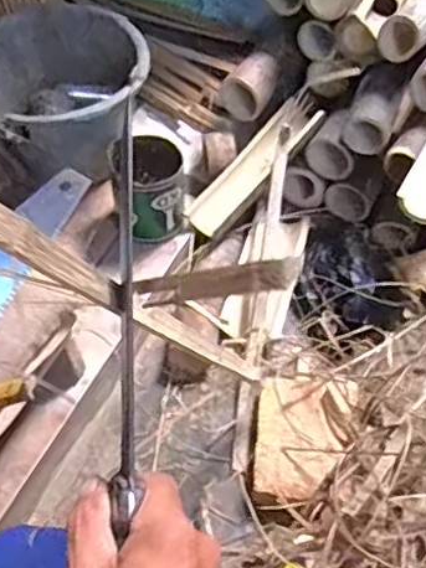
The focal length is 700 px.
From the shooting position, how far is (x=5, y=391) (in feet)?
2.234

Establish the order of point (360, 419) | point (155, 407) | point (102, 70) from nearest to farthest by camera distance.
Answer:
point (360, 419)
point (155, 407)
point (102, 70)

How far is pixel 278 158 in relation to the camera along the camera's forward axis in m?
0.990

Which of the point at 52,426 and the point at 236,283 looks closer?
the point at 236,283

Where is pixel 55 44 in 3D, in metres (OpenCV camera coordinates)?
(-0.233, -0.356, 1.087)

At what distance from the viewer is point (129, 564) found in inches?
13.25

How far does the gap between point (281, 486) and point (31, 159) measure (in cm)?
55.3

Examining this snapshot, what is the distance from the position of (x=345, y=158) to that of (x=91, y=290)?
2.306ft

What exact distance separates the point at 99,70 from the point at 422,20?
488 mm

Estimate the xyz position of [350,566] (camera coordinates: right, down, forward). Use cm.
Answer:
(15.2, 31.2, 75.4)

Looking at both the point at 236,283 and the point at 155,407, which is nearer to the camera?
the point at 236,283

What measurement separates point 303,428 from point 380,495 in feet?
0.433

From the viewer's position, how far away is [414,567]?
743 millimetres

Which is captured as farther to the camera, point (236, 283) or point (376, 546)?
point (376, 546)

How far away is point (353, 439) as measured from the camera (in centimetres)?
80.0

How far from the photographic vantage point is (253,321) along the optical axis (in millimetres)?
920

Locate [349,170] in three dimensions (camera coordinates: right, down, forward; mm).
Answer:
(199, -165, 1023)

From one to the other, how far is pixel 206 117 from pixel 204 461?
568mm

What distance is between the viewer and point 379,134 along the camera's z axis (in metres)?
0.958

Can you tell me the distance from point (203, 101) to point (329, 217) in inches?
11.06

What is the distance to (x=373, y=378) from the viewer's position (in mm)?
881

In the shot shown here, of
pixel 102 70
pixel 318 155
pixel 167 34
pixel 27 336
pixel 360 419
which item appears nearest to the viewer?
pixel 27 336

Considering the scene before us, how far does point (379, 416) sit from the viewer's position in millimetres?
828
